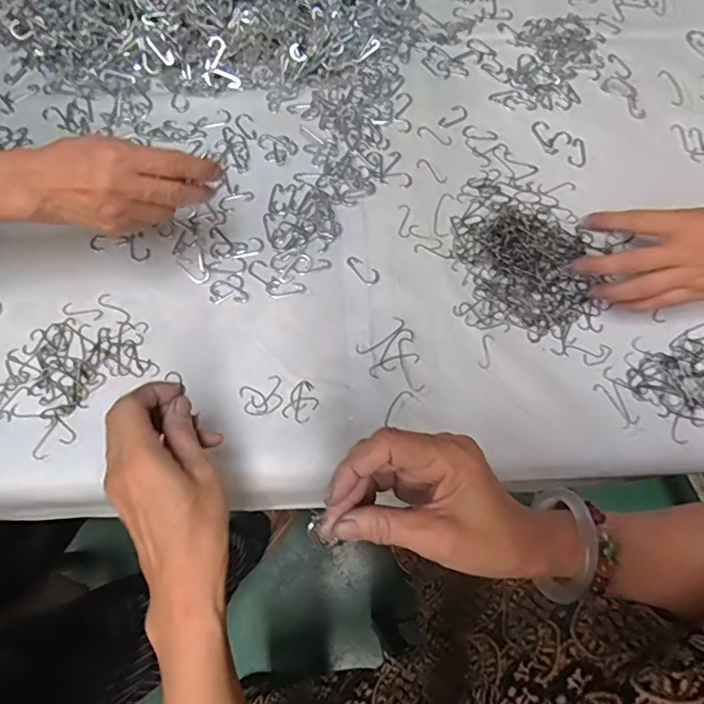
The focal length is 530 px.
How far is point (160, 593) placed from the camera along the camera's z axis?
292 millimetres

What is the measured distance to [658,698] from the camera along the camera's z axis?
0.254 m

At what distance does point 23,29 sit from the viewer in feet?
1.926

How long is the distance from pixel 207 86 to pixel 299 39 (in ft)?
0.359

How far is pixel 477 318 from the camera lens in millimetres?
493

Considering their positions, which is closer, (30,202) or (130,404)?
(130,404)

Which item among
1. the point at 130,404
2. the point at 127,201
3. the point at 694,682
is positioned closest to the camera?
the point at 694,682

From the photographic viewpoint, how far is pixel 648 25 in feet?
1.977

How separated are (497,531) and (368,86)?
48.9 centimetres

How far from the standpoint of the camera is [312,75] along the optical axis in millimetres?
569

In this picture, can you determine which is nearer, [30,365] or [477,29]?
[30,365]

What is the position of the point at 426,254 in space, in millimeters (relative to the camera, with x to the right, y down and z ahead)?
(72, -95, 517)

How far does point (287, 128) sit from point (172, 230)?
0.163 meters

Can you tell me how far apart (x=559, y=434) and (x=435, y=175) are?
0.283 metres

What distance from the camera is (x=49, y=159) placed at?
0.385 m

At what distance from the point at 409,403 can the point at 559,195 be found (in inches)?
10.54

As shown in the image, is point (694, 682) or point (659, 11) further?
point (659, 11)

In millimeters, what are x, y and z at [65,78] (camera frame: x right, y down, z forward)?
(-308, -294, 572)

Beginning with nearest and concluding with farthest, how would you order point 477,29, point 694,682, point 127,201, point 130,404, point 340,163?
1. point 694,682
2. point 130,404
3. point 127,201
4. point 340,163
5. point 477,29

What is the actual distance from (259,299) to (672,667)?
1.302ft

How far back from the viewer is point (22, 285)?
500 millimetres

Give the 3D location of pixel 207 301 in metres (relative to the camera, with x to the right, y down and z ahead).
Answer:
(-0.135, -0.047, 0.498)

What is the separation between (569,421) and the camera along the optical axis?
0.461 metres
